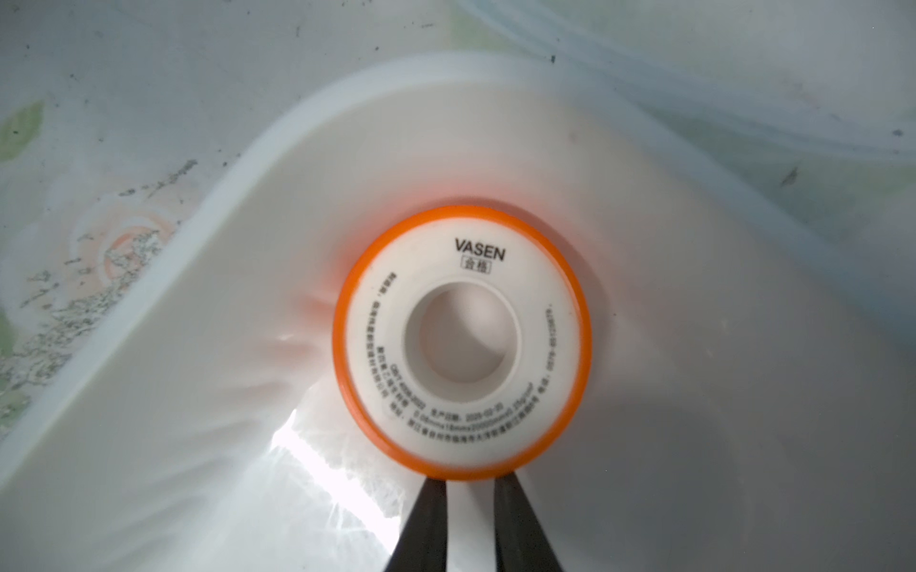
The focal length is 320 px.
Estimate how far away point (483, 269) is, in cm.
9.8
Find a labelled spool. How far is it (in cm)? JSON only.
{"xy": [484, 272], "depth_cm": 9.8}
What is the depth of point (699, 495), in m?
0.11
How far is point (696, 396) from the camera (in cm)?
11.1
